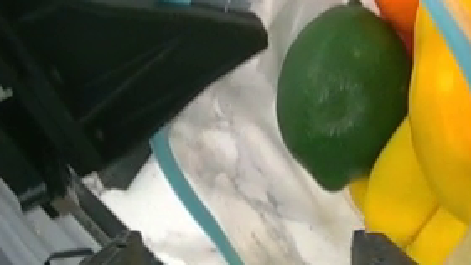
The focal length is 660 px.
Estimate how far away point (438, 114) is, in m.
0.229
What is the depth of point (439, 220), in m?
0.271
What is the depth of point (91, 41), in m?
0.213
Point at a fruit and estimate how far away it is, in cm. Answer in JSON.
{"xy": [344, 77], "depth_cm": 29.2}
